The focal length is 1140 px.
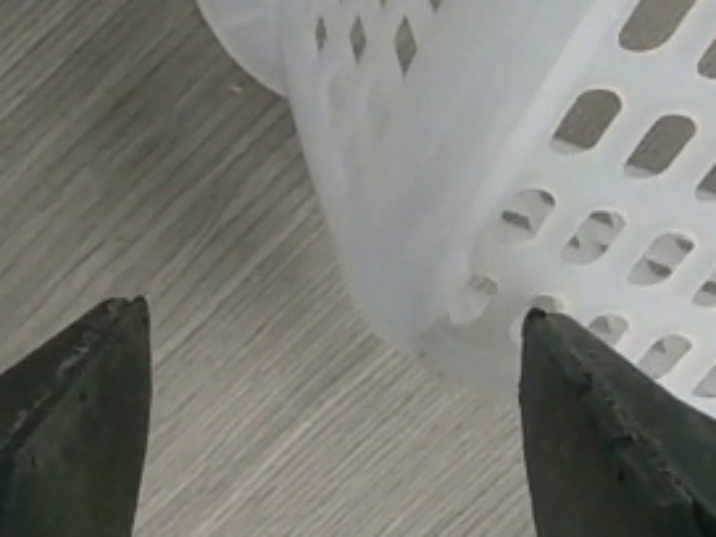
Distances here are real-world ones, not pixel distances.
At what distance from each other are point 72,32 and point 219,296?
6.6 centimetres

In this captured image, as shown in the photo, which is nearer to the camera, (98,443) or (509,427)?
(98,443)

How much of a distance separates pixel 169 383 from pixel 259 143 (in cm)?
5.8

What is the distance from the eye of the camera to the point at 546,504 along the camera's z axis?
127mm

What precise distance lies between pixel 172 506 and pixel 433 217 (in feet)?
0.492

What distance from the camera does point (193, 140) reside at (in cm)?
24.9

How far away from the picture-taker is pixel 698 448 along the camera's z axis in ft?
0.314

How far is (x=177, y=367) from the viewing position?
0.259 meters

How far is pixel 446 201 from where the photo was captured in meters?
0.136

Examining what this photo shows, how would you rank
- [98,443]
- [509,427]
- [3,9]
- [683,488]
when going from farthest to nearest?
[509,427], [3,9], [98,443], [683,488]

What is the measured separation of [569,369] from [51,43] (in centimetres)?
16.0

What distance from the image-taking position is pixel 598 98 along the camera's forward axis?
12.8 cm

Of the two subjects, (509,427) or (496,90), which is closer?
(496,90)

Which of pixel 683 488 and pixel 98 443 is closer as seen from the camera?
pixel 683 488

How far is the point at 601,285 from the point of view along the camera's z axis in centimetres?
14.5

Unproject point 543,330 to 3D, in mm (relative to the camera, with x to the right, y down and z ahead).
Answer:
(22, 7, 133)

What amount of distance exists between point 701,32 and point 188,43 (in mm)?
147

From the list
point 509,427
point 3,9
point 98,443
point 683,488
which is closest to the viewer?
point 683,488

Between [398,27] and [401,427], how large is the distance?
145mm

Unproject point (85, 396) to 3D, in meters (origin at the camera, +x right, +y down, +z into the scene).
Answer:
(-0.027, 0.012, 0.113)

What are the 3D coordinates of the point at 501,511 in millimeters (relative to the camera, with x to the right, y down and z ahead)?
(35, 58, 280)

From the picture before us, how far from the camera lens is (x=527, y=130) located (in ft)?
0.414

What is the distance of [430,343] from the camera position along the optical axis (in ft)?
0.494
